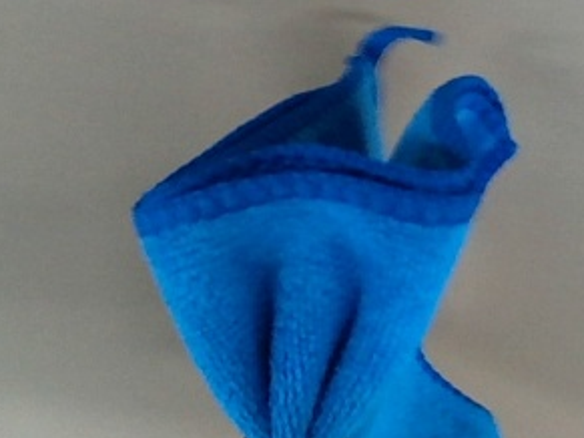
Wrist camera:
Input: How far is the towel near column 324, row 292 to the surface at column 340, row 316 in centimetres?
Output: 0.6 centimetres
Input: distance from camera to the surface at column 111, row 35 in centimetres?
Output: 31.8 centimetres
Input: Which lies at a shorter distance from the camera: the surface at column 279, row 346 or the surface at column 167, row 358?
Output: the surface at column 279, row 346
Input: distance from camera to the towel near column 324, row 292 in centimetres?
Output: 14.5 centimetres
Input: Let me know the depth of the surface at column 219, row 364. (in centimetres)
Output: 15.1 centimetres
